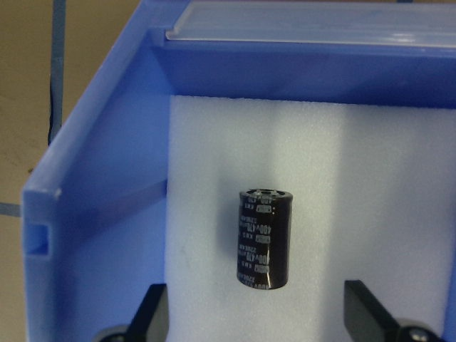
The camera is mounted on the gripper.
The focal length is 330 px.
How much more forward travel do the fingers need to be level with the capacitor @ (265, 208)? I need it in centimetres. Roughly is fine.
2 centimetres.

